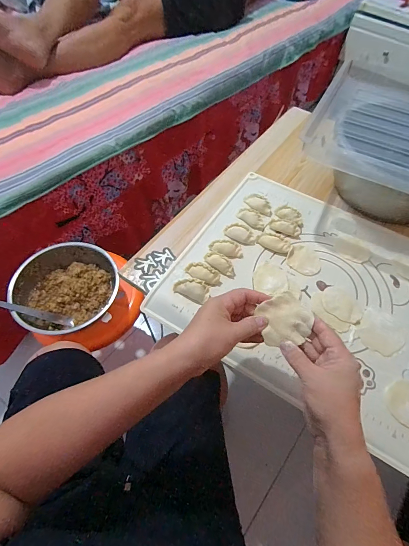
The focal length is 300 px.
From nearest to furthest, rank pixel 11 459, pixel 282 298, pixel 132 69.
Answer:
1. pixel 11 459
2. pixel 282 298
3. pixel 132 69

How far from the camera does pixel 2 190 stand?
25.78 inches

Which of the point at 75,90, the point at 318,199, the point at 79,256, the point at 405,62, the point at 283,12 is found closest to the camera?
the point at 318,199

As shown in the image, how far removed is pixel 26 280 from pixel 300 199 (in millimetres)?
636

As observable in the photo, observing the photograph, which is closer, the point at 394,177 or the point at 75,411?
the point at 75,411

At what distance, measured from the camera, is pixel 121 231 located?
0.969 meters

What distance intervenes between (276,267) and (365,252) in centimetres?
18.0

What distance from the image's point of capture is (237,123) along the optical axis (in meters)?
1.201

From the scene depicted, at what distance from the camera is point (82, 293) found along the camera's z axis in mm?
689

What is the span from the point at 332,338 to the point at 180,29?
4.506 feet

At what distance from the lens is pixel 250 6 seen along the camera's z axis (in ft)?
4.336

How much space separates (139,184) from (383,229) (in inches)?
27.13

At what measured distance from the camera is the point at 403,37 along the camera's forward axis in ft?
4.572

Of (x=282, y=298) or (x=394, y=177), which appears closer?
(x=282, y=298)

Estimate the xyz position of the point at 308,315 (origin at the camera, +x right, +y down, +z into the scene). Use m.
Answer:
(0.123, 0.050, 0.350)

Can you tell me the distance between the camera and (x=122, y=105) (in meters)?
0.866

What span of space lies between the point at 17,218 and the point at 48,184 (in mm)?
108

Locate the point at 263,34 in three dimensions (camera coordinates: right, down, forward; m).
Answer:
(0.232, -0.930, 1.152)

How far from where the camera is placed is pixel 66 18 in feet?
2.932

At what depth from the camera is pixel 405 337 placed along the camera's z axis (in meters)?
0.461

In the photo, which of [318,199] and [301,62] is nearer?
[318,199]

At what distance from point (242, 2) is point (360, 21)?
2.355 feet

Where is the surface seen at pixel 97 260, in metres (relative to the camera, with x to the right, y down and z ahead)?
(-0.270, -0.031, 0.743)
